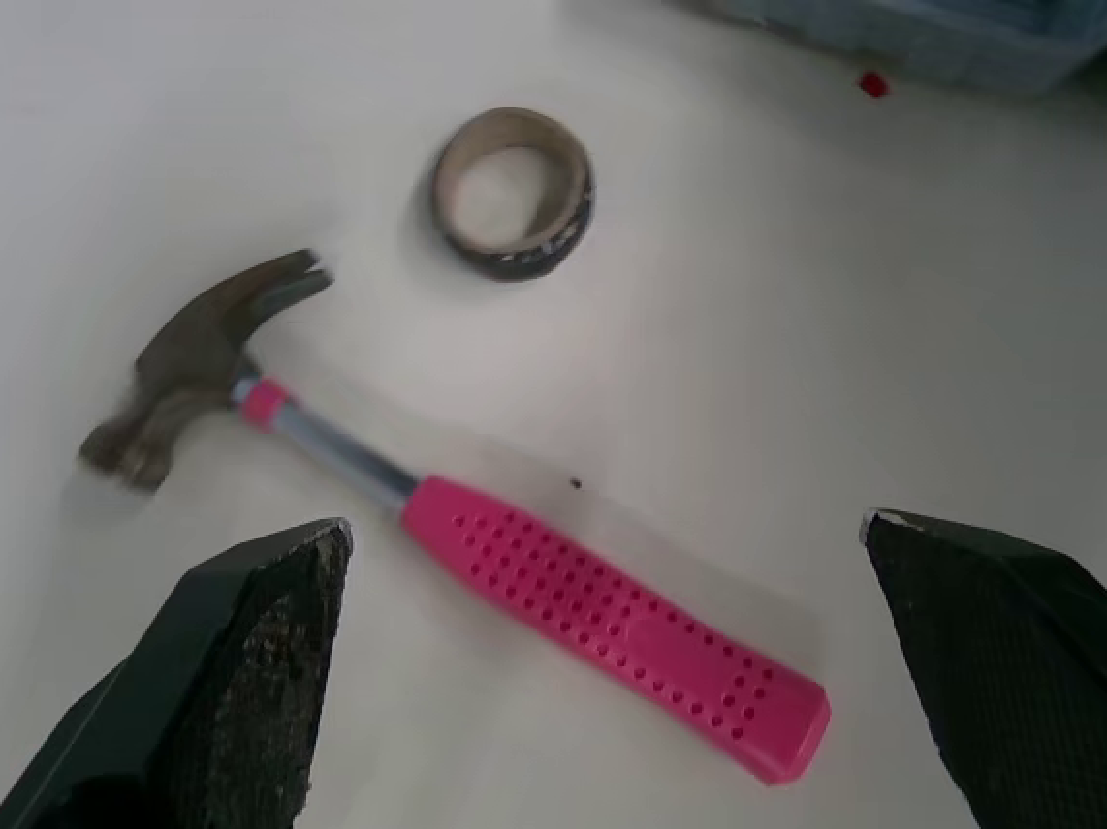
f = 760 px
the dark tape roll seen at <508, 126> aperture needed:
0.041 metres
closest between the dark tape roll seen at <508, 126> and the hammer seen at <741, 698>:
the hammer
